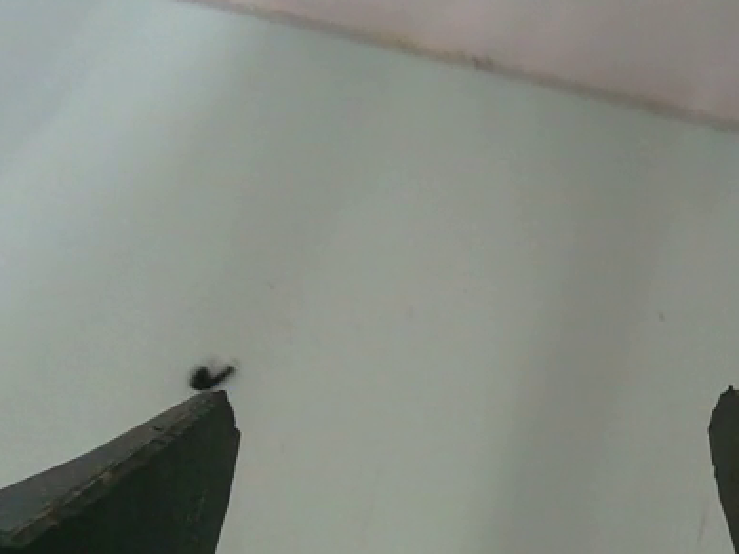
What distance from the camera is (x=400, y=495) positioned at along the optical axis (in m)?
0.51

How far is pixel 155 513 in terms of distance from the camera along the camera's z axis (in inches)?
4.55

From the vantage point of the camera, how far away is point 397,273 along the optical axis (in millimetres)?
599

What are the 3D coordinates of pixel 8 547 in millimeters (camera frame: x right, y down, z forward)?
(-35, 26, 83)

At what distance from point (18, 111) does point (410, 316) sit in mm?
397

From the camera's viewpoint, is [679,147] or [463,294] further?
[679,147]

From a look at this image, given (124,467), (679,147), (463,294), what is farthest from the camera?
(679,147)

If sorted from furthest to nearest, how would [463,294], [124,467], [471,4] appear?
[471,4] → [463,294] → [124,467]

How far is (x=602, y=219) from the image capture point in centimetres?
59.7

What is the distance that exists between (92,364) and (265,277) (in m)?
0.13

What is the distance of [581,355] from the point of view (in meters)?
0.54

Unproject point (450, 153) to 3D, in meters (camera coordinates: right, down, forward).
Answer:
(0.066, -0.097, 0.649)

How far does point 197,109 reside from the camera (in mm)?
711

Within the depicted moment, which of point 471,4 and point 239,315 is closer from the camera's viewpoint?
point 239,315

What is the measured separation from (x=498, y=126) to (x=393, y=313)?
185 mm

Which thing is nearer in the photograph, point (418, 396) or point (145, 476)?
point (145, 476)

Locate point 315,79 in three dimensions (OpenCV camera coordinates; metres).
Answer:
(-0.043, -0.167, 0.713)

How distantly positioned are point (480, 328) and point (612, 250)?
11.4 centimetres

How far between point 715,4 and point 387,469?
39.3 cm

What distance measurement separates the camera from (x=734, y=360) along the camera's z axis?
0.52 metres

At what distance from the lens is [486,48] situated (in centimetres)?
68.9

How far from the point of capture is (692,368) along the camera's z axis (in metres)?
0.53
